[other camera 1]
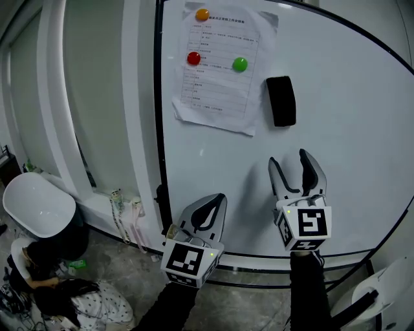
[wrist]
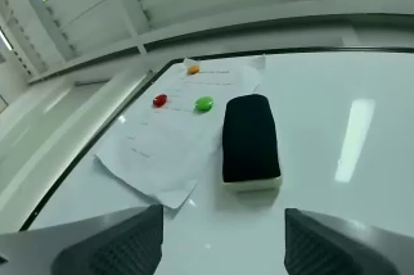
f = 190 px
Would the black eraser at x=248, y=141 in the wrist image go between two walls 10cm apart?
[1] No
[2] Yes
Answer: 2
